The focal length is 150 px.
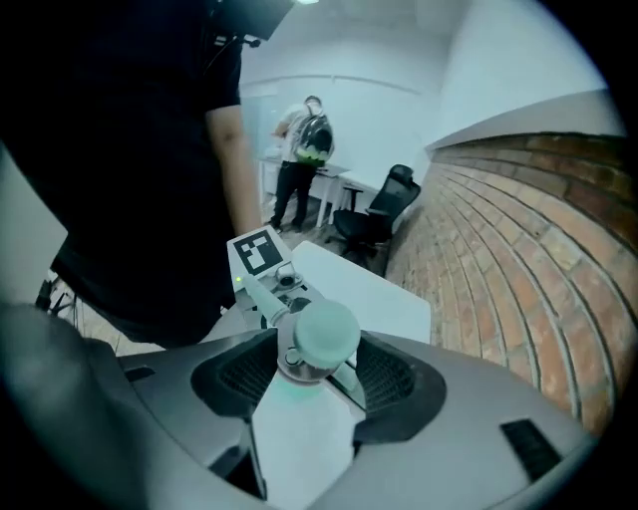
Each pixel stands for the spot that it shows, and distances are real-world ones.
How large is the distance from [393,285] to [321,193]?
2397 millimetres

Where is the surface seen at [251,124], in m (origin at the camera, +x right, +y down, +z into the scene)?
(-1.179, -2.496, 2.116)

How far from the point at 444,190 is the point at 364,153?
1.455 meters

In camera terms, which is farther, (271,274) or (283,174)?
(283,174)

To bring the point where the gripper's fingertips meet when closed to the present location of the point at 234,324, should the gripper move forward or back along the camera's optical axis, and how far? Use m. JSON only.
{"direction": "forward", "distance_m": 0.237}

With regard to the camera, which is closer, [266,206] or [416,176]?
[416,176]

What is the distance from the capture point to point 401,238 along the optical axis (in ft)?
5.120

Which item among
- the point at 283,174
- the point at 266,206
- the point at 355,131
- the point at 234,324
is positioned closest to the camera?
the point at 234,324

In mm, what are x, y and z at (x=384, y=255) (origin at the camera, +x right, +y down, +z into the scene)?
(927, -34, 1911)

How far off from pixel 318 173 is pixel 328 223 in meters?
0.773

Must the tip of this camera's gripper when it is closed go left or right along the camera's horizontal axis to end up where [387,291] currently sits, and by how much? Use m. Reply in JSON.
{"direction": "right", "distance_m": 0.279}

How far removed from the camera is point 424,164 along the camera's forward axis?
1.519 m

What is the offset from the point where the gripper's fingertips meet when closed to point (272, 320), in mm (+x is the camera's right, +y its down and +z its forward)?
(-33, 5, 25)

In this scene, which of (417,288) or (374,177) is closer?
(417,288)

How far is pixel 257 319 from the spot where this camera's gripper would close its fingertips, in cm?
9.2

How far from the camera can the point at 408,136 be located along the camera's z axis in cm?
144.4

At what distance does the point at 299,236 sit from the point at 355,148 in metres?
1.530

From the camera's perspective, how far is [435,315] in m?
0.453

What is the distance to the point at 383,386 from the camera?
0.063 metres

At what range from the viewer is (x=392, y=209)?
4.312ft

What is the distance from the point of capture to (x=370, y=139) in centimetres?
170.1

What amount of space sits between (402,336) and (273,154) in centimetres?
263.2

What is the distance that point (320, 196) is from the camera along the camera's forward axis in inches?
103.43

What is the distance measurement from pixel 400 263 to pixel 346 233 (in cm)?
54.9

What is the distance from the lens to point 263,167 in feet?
7.402

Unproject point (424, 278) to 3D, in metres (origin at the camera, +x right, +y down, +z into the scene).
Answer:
(0.565, 0.106, 0.677)

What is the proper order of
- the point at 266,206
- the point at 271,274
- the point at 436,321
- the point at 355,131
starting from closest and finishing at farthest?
1. the point at 271,274
2. the point at 436,321
3. the point at 355,131
4. the point at 266,206
